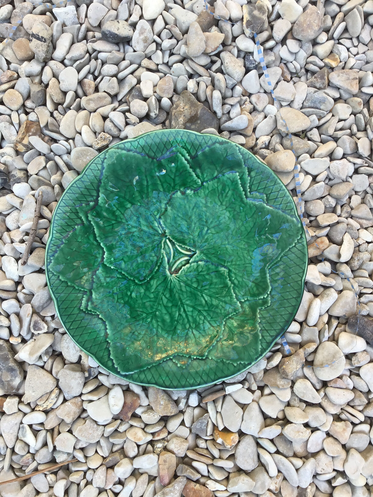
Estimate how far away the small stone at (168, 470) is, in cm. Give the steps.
Endpoints: (167, 451), (166, 485)
True span ~ 2.8 cm
Apparent span = sqrt((167 - 166)**2 + (485 - 451)**2) = 34 px
Focal length ~ 450 px
Depth = focal length * true span / apparent span = 450 * 2.8 / 34 = 37.1 cm
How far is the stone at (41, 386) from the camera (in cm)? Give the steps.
Endpoints: (34, 364), (34, 401)
True span ~ 3.1 cm
Apparent span = 401 - 364 = 37 px
Depth = focal length * true span / apparent span = 450 * 3.1 / 37 = 37.7 cm
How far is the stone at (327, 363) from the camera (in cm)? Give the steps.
Endpoints: (327, 341), (327, 380)
True span ~ 3.6 cm
Apparent span = 380 - 341 = 39 px
Depth = focal length * true span / apparent span = 450 * 3.6 / 39 = 41.5 cm
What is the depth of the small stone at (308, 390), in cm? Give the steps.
Endpoints: (298, 379), (316, 403)
True span ~ 2.6 cm
Apparent span = sqrt((316 - 298)**2 + (403 - 379)**2) = 30 px
Depth = focal length * true span / apparent span = 450 * 2.6 / 30 = 39.0 cm
